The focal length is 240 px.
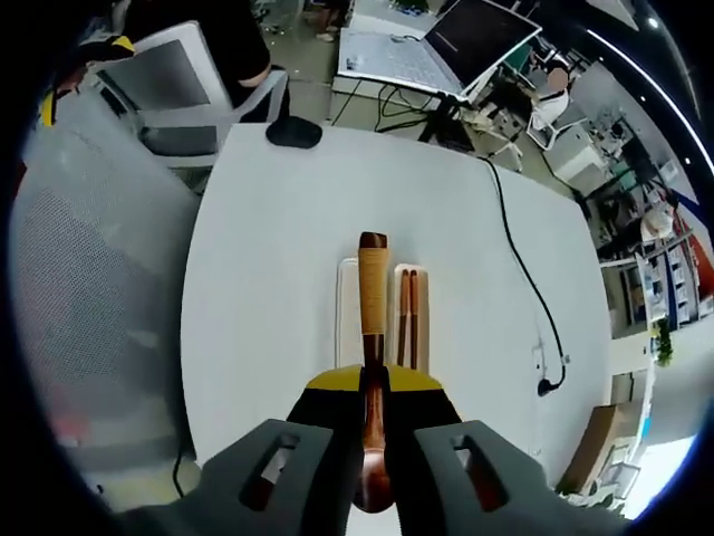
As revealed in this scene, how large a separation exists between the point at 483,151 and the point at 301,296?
7.624 feet

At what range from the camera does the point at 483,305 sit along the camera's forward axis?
0.358 m

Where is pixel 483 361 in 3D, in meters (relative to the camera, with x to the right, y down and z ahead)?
(0.186, 0.160, 0.325)

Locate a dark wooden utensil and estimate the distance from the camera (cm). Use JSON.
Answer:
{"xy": [372, 294], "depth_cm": 12.1}

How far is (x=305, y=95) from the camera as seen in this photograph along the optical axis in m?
1.536

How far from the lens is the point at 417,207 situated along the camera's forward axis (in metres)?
0.383

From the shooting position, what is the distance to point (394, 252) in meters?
0.340

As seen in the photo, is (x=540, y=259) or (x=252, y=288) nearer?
(x=252, y=288)

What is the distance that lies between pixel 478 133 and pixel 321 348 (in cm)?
256.5

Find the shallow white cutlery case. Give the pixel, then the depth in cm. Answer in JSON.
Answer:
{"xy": [347, 300], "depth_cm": 29.7}

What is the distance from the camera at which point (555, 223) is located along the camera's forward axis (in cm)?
53.2

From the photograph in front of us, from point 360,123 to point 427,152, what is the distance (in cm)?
140.7

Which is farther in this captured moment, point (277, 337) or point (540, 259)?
point (540, 259)

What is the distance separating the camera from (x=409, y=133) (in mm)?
1576

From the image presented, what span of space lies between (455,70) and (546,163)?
3237 mm

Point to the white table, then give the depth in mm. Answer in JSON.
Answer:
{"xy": [268, 280], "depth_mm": 278}

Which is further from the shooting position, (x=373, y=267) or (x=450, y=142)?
(x=450, y=142)

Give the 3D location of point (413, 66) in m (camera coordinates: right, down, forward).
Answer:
(0.096, -0.423, 0.371)

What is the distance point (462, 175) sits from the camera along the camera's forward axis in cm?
45.1

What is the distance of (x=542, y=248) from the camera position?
467 millimetres
